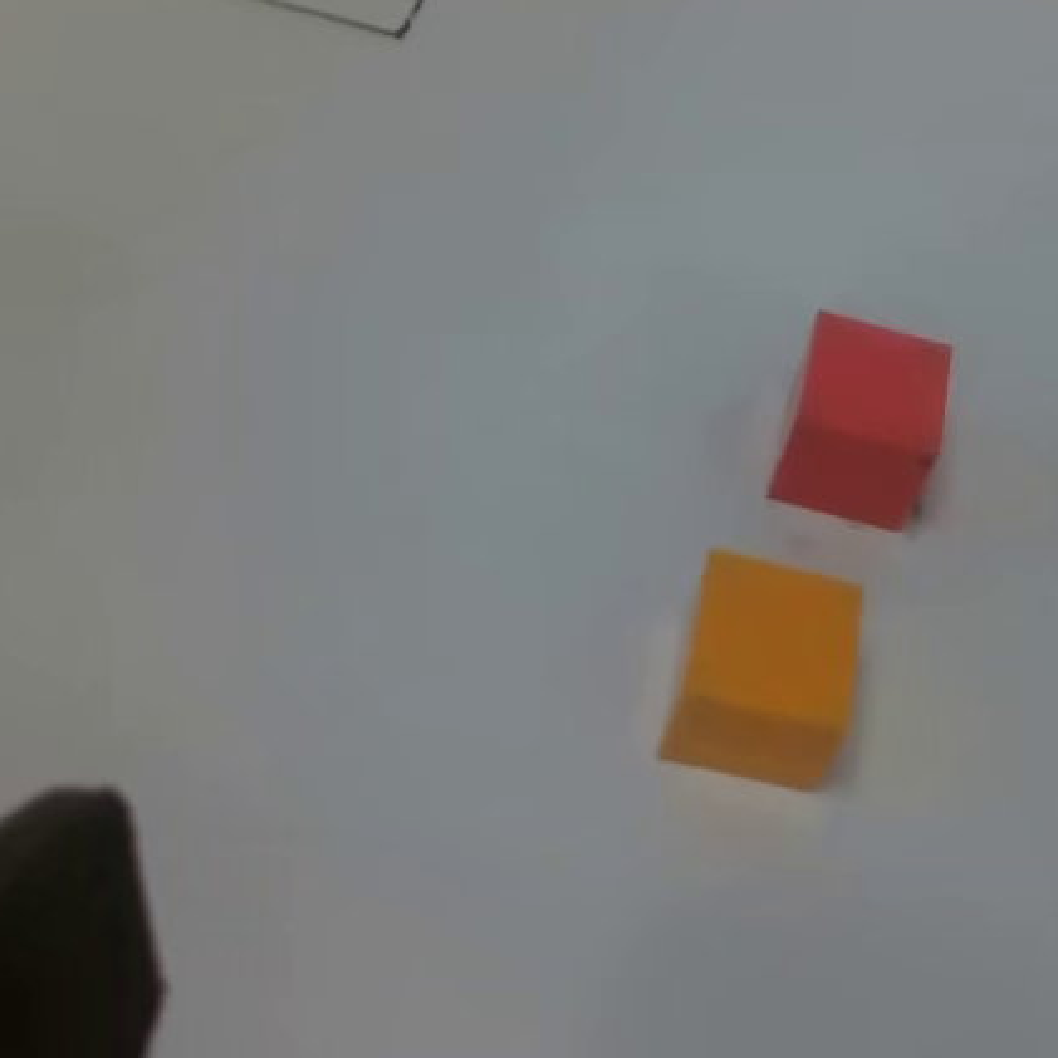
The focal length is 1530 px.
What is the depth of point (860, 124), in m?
0.542
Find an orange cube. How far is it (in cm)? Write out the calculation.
Pixel: (765, 667)
Endpoints: (746, 778), (797, 570)
Size in the image = √((797 - 746)² + (778 - 570)²) = 214 px
True size ≈ 5.3 cm
Depth = focal length · true size / size in the image = 1530 · 5.3 / 214 = 37.9 cm
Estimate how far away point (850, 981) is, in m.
0.356
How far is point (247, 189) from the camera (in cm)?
46.8
